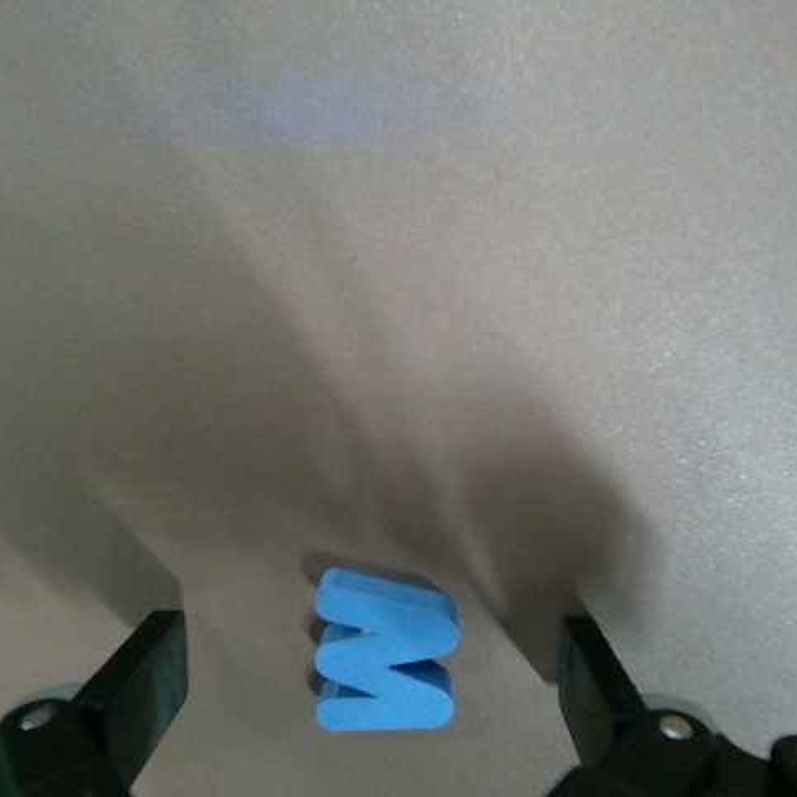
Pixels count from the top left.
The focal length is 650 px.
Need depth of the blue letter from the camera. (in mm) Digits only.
139
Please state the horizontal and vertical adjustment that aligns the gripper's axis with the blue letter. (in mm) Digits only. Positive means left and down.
-5, -16
